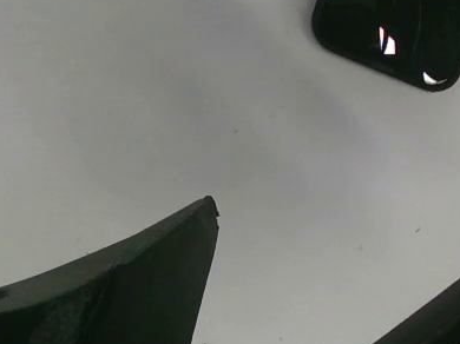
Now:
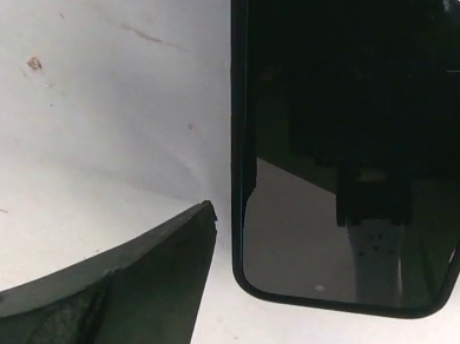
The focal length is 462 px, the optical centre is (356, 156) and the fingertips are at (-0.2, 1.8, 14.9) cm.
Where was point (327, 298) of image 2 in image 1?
[371, 60]
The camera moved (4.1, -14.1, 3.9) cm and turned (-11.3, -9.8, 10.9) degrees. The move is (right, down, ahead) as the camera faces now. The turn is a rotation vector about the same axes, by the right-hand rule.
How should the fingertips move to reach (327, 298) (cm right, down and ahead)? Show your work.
Same point in image 1: (371, 60)
Lens distortion: small
Corrected for the turn = (371, 60) rotated by (11.3, 9.8, -10.9) degrees = (425, -52)
Shift in y = -52 - 298 = -350 px
Pixels from centre = -52 - 156 = -208 px
Depth = (focal length * move down - pixels from centre * move ahead) / shift = (462 * (-14.1) - (-208) * 3.9) / (-350) = (-6514.2 - (-811.2)) / (-350) = -5703 / (-350) = 16.3 cm
Right of the camera = (x - centre x) * depth / focal length = (327 - 356) * 16.3 / 462 = -1.0 cm
Down from the camera = (y - centre y) * depth / focal length = (298 - 156) * 16.3 / 462 = 5.0 cm
From the fingertips = (right, down, depth) - fingertips = (-1.0, 5.0, 16.3) - (-0.2, 1.8, 14.9) = (-0.8, 3.2, 1.4) cm
Would the fingertips close on that exact spot? no
